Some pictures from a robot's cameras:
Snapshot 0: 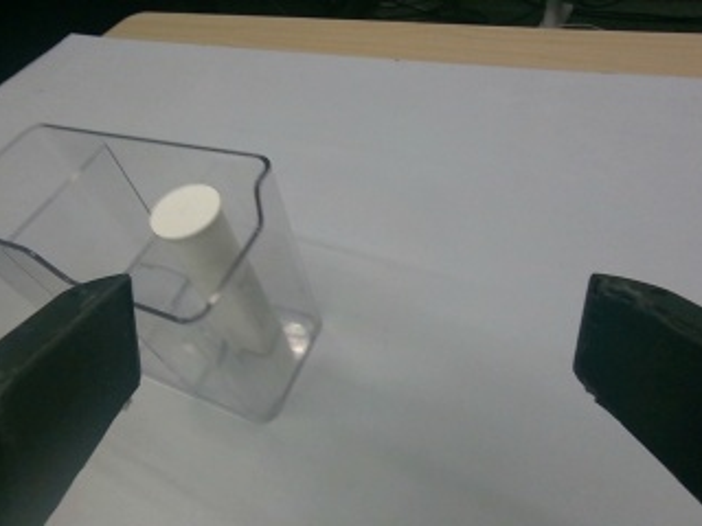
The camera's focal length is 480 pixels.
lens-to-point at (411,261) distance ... 0.255 m
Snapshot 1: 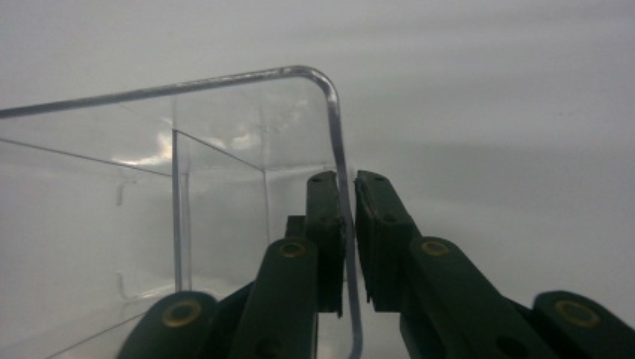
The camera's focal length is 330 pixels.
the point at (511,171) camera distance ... 0.138 m
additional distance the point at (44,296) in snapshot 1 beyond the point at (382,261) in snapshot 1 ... 0.143 m
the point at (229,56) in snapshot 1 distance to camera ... 0.194 m
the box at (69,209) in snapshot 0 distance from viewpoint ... 0.195 m
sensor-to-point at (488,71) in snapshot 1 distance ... 0.146 m
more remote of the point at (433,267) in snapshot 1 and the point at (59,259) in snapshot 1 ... the point at (59,259) in snapshot 1
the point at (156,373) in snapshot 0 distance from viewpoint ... 0.216 m
